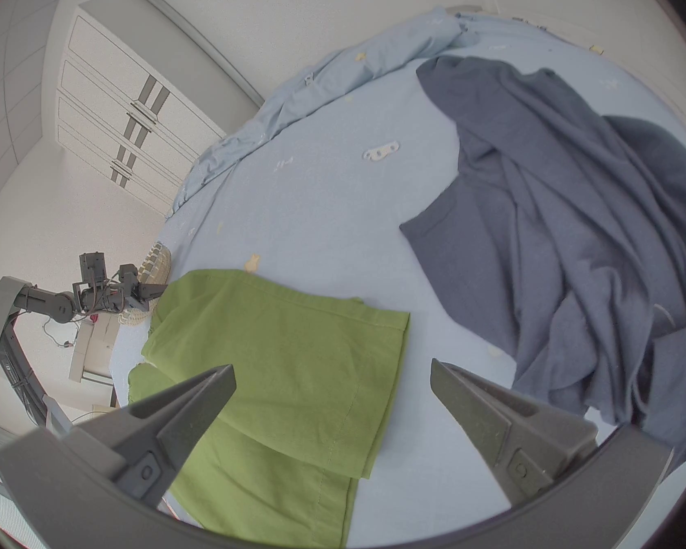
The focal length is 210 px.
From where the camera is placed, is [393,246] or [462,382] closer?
[462,382]

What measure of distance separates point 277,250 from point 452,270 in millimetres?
208

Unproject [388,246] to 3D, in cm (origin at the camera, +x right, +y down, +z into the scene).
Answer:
(4.1, -2.4, 18.8)

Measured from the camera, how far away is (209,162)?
721mm

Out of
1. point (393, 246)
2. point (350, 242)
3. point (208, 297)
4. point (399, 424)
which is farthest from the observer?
point (208, 297)

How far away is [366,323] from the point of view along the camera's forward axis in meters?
0.156

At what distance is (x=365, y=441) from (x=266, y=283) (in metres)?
0.180

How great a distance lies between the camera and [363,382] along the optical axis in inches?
5.26

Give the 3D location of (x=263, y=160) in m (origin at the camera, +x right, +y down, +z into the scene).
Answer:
(-0.201, -0.289, 0.472)

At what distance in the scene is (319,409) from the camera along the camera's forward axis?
13.0cm

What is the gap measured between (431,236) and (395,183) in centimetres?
8.5

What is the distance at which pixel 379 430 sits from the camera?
112mm

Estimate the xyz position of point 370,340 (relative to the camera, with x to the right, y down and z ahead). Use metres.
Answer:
(0.020, 0.047, 0.148)

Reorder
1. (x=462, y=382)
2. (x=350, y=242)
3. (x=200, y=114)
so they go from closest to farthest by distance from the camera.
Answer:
(x=462, y=382), (x=350, y=242), (x=200, y=114)

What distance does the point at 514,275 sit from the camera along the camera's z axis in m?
0.112

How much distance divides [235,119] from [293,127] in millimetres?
1056

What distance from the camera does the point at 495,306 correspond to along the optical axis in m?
0.115

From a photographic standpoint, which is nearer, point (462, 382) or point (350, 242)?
point (462, 382)

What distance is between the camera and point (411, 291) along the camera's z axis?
0.159 meters

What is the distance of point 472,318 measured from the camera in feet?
0.404

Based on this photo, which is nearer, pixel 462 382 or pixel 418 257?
pixel 462 382

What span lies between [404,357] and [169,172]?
2.062m

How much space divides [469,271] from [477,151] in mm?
134
